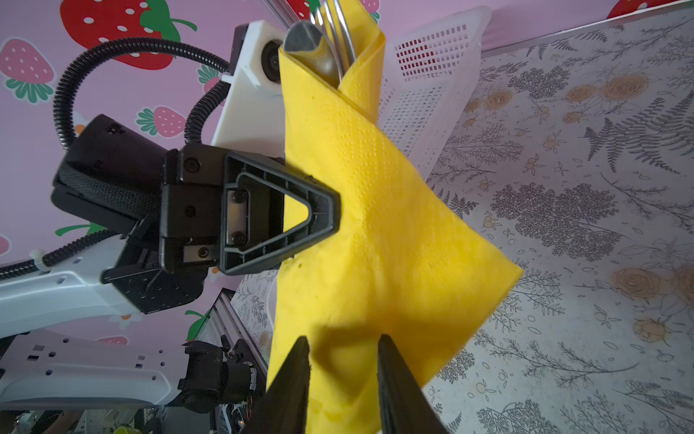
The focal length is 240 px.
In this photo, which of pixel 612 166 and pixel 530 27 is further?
pixel 530 27

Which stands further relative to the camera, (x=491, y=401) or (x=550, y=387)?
(x=491, y=401)

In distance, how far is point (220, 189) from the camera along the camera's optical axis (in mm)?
139

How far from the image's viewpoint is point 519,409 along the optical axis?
0.24m

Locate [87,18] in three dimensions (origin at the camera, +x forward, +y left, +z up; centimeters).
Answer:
(47.3, 49.8, 35.1)

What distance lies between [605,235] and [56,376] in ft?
2.08

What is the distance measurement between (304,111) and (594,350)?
1.066 feet

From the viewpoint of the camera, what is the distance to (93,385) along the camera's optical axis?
1.001 ft

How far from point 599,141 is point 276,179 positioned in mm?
401

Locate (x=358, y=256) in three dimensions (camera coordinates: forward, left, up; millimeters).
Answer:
(91, -6, -16)

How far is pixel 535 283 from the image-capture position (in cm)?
27.8

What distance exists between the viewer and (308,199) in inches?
4.21

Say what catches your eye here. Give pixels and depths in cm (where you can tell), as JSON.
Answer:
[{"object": "utensils", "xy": [323, 40], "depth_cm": 10.6}, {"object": "white mesh basket", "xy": [424, 94]}, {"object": "loose yellow paper", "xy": [375, 225], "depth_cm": 8.9}]

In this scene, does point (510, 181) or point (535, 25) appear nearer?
point (510, 181)

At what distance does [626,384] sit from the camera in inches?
8.23

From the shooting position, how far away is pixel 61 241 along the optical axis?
19.81 inches

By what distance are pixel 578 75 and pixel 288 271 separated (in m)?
0.49

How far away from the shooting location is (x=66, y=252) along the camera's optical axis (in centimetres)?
22.0
